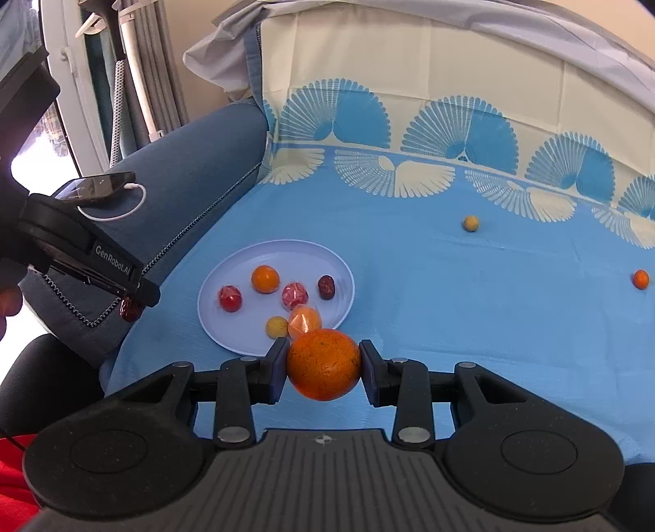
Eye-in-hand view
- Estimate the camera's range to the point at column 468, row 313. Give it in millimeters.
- 358 mm
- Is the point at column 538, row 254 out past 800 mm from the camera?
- no
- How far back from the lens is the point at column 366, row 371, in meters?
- 0.116 m
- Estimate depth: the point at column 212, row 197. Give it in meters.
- 0.532 m
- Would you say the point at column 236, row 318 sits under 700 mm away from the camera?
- yes
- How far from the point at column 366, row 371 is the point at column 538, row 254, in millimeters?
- 464 mm
